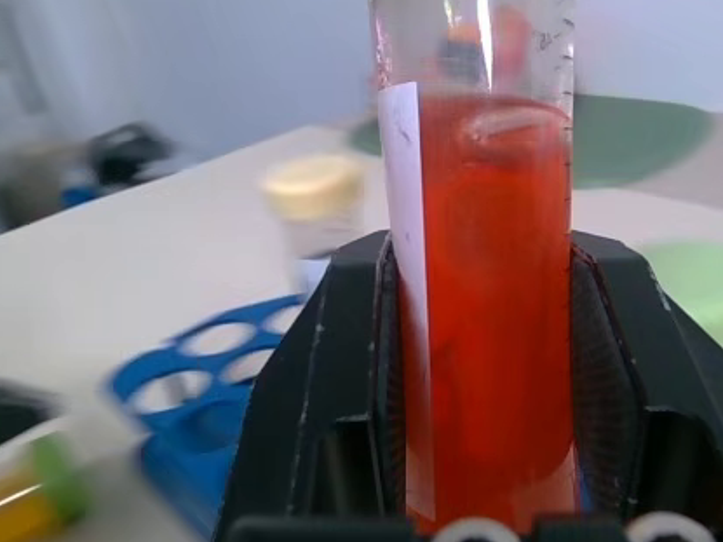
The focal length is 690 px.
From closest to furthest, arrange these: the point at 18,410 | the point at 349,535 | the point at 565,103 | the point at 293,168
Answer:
the point at 349,535 → the point at 565,103 → the point at 18,410 → the point at 293,168

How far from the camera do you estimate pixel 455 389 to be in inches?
3.39

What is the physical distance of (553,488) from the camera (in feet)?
0.29

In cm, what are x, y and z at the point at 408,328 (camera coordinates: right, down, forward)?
(0.6, 0.7, 8.8)

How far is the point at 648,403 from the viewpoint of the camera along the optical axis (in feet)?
0.21

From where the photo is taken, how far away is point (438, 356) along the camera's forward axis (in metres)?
0.09

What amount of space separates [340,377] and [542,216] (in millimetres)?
32

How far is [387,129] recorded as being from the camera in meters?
0.09

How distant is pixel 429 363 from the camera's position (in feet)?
0.29

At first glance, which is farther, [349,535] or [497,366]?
[497,366]

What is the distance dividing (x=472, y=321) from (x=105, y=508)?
0.796 feet

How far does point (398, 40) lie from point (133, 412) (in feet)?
0.70

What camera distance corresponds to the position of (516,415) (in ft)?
0.28

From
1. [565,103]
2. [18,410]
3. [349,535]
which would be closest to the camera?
[349,535]

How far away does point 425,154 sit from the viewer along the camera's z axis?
81 mm

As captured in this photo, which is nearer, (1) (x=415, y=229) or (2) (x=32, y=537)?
(1) (x=415, y=229)

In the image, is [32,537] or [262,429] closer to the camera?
[262,429]

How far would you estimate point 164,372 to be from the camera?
0.28 metres

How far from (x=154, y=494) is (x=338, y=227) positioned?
13.1cm

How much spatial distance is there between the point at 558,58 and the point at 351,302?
0.04 meters

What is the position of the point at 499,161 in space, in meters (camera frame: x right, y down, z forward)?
(0.016, -0.013, 0.079)

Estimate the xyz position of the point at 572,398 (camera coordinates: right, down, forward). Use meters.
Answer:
(0.027, 0.017, 0.089)

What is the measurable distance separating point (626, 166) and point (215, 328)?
1.076 ft
